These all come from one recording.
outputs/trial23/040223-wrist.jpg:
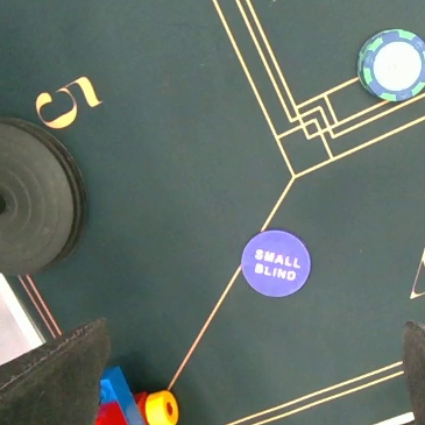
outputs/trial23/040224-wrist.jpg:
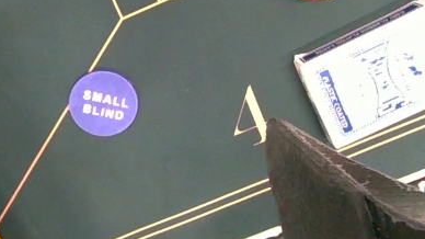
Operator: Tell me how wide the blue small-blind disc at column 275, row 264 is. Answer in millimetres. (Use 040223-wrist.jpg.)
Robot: 48
